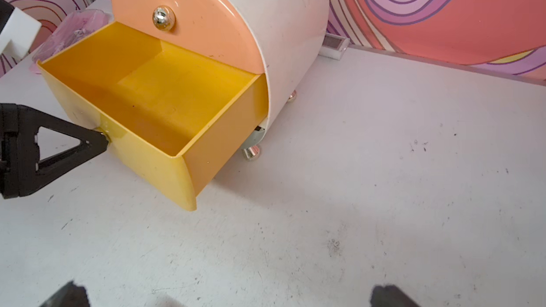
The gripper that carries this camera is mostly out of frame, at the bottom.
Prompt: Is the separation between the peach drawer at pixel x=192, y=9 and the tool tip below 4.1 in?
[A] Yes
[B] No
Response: [B] No

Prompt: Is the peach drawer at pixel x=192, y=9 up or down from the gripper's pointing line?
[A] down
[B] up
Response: [B] up

